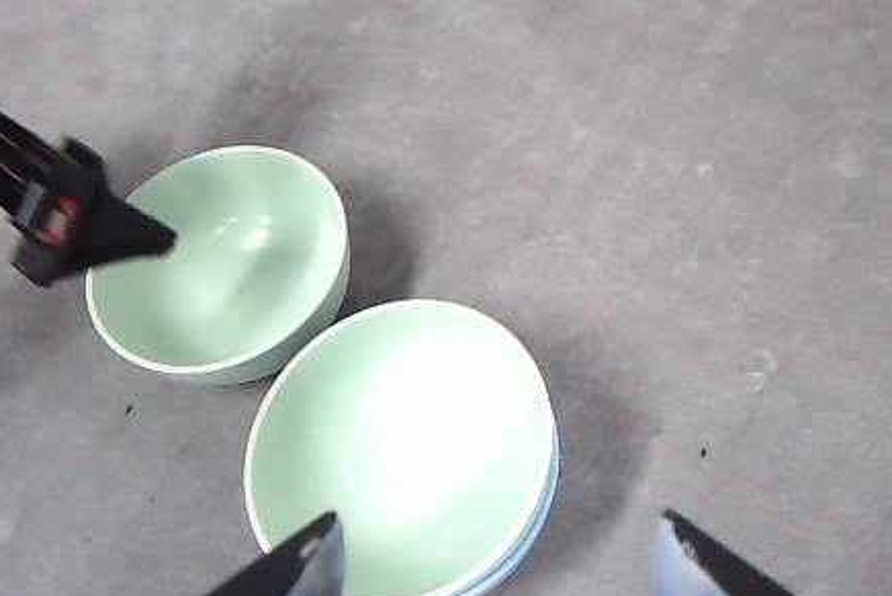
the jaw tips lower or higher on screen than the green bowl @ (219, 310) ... lower
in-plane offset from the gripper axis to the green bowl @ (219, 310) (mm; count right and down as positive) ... [-154, 87]
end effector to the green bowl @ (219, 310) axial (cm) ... 37
